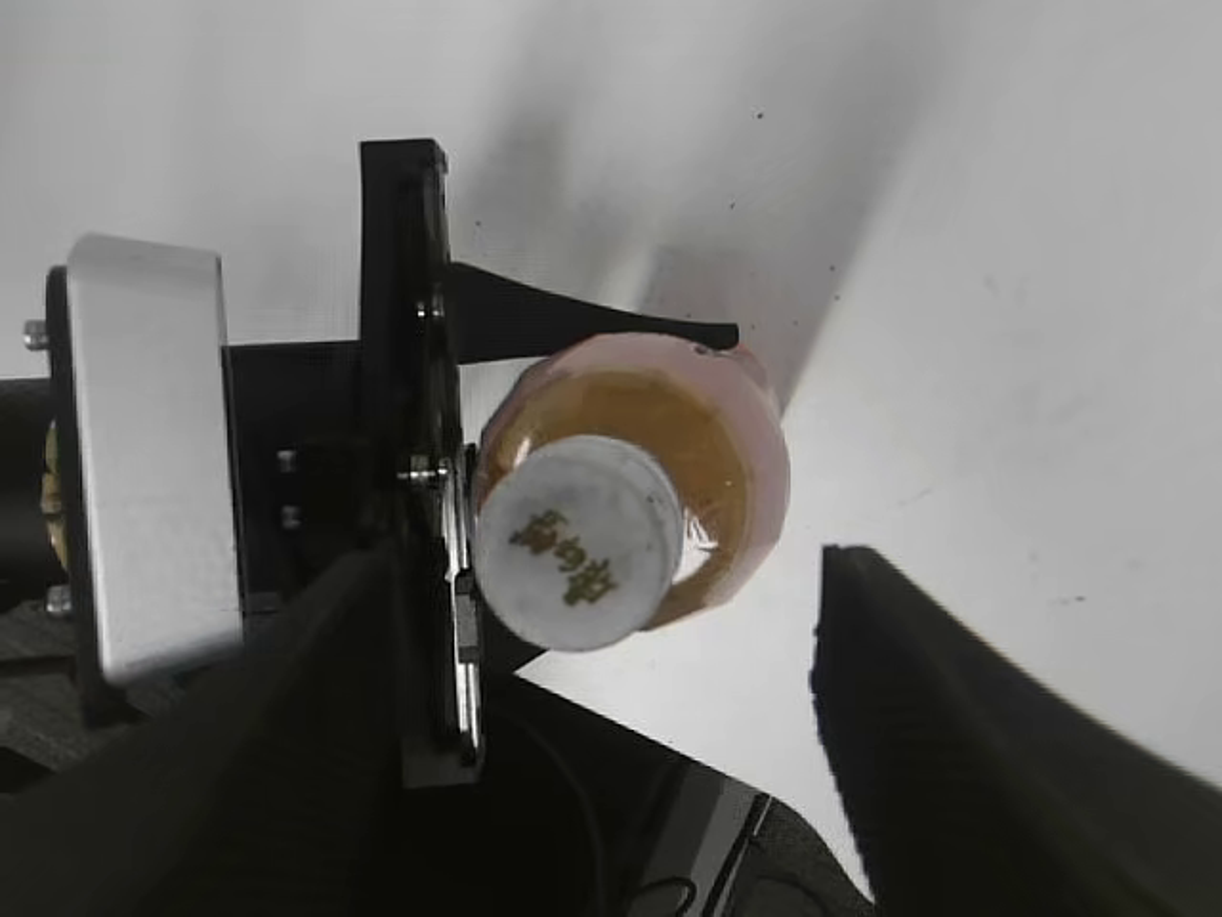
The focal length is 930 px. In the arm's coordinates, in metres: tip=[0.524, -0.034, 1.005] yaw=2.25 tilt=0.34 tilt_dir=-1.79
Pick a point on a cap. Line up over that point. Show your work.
Cap: pixel (577, 545)
Going straight down, the gripper lands at: (606, 620)
Offset right in the image ≈ -0.003 m
Offset up in the image ≈ 0.010 m
Image right, in the arm's axes = (cos(yaw), sin(yaw)) = (cos(2.25), sin(2.25)) = (-0.628, 0.778)
Image up, in the arm's axes = (-sin(yaw), cos(yaw)) = (-0.778, -0.628)
Move = offset right × image right + offset up × image up = -0.003 × (-0.628, 0.778) + 0.010 × (-0.778, -0.628) = (-0.006, -0.009) m
Goal = tip + move = (0.524, -0.034) + (-0.006, -0.009) = (0.518, -0.043) m
Distance to move = √((-0.006)² + (-0.009)²) = 0.011 m
Already lined up (within 0.02 m)? 0.011 < 0.02, so yes
